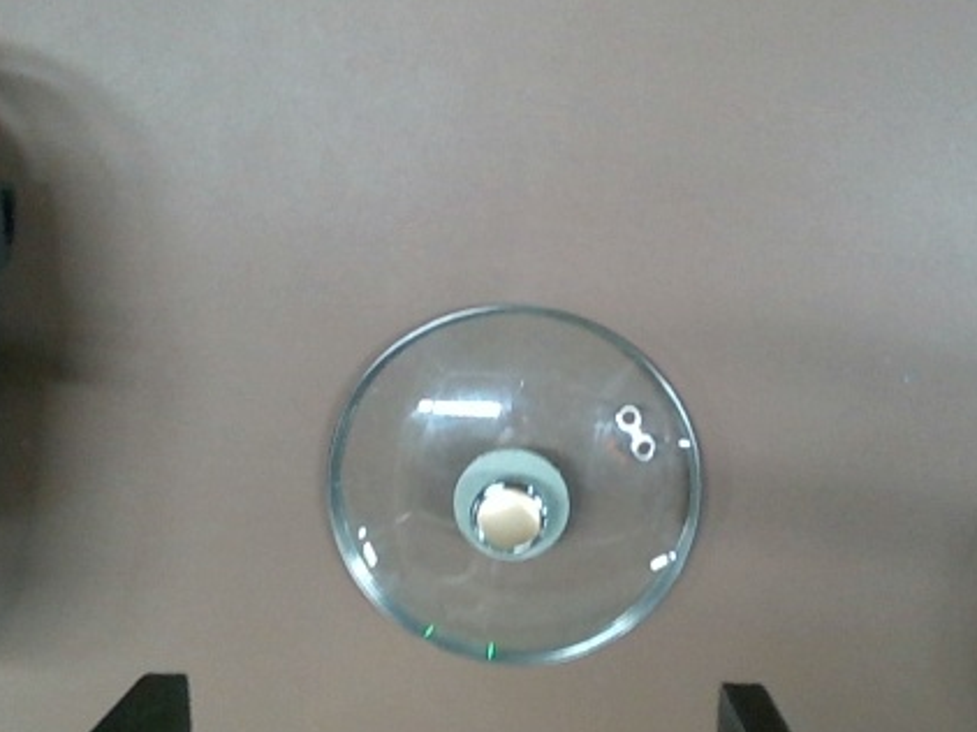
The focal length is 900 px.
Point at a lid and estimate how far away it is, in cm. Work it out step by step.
Location: (517, 457)
Opposite edges: (329, 484), (700, 484)
Size in the image = 700 - 329 = 371 px
True size: about 23.9 cm
Distance from the camera = focal length * true size / size in the image = 900 * 23.9 / 371 = 58.0 cm
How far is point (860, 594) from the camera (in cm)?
58.9
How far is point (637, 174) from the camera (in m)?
0.542
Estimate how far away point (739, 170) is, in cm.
53.9
